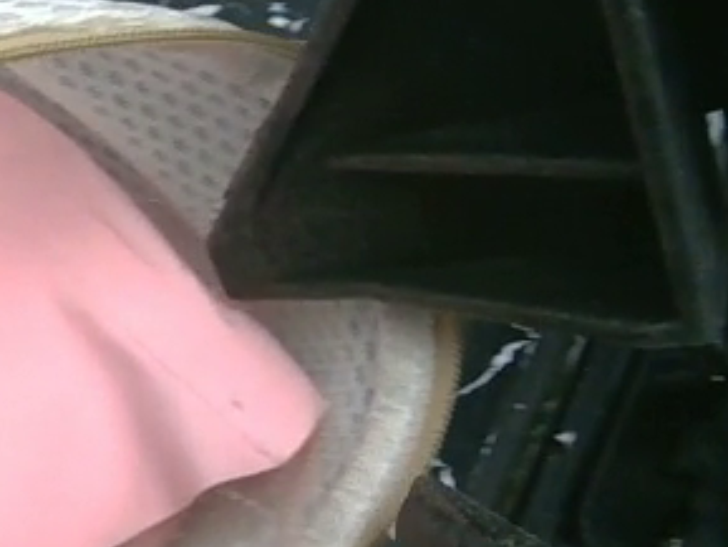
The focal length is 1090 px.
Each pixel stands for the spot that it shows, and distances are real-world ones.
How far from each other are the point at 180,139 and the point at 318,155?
29mm

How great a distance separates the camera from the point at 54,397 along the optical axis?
0.600 ft

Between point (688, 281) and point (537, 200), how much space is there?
2.7cm

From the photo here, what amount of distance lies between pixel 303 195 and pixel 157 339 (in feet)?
0.131

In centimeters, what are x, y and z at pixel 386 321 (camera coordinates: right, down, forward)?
(0.3, 0.8, 17.7)

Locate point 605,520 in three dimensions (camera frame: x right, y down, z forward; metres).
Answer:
(0.068, 0.072, 0.332)

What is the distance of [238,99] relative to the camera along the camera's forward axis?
0.171 m

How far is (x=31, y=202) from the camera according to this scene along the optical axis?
0.610ft

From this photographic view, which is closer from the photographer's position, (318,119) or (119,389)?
(318,119)

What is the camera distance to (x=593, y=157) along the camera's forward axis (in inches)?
5.44

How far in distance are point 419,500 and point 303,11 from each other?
0.219 meters

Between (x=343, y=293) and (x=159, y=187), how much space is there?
0.039m

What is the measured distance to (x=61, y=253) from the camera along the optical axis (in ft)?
0.612

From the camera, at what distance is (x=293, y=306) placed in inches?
7.34

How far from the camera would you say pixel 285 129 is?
15.6cm

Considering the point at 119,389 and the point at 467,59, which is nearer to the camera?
the point at 467,59

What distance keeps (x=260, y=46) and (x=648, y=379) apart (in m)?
0.220

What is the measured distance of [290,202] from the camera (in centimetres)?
16.7

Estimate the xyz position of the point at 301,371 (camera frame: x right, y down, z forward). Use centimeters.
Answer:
(-1.1, 1.7, 18.7)

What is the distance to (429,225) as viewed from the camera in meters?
0.162
